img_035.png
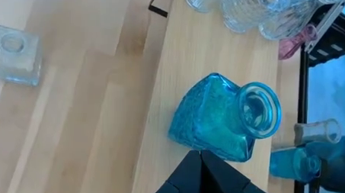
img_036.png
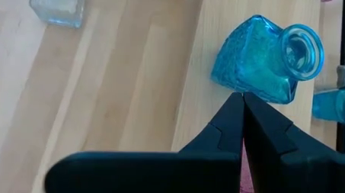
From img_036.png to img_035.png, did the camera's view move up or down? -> up
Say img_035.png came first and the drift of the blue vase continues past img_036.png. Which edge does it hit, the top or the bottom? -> the top
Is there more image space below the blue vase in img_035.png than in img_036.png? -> no
